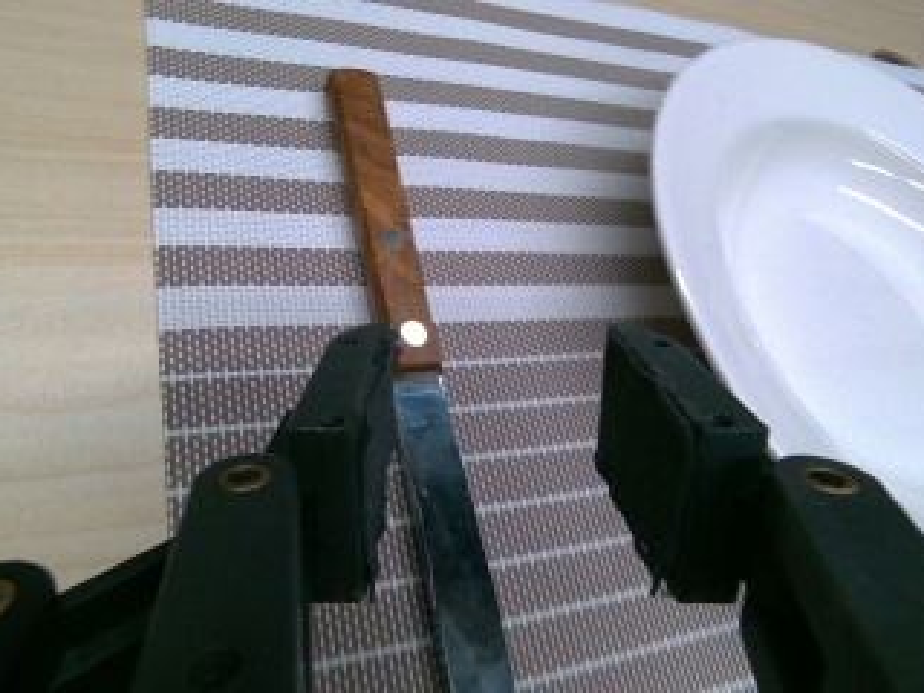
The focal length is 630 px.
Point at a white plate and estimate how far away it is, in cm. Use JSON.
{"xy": [861, 235], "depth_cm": 23.6}
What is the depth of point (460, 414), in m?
0.158
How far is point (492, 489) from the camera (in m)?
0.152
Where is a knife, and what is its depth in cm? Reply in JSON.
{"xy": [466, 619], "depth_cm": 13.2}
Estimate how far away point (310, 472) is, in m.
0.076
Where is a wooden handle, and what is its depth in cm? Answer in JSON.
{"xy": [376, 192], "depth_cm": 17.0}
